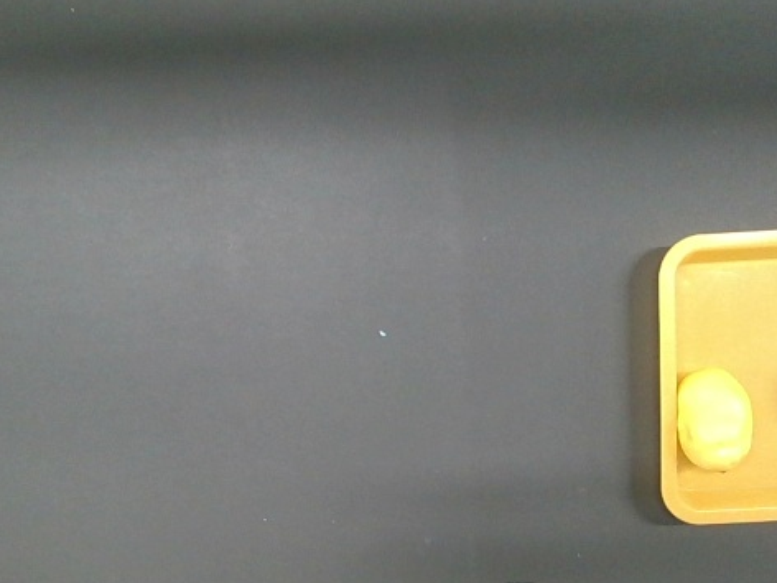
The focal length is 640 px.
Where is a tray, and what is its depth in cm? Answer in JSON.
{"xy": [759, 305], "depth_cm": 59.0}
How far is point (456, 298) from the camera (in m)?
0.601
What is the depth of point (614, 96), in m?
0.578
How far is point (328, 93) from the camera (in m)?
0.586
